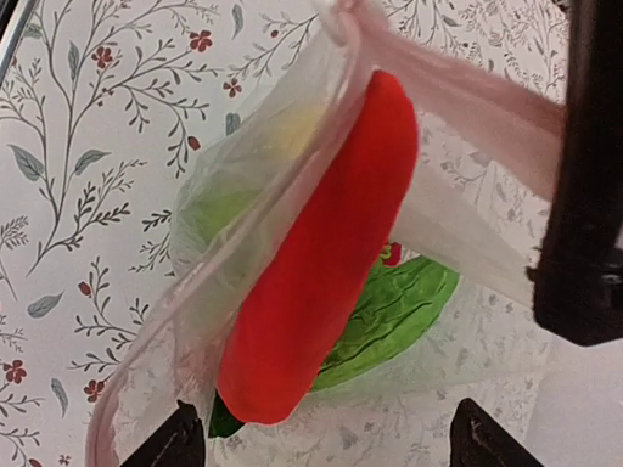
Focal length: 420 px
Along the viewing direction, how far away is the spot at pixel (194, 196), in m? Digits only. 0.287
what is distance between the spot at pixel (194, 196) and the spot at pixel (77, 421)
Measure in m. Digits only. 0.196
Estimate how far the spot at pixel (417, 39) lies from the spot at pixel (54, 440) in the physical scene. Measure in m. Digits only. 0.496
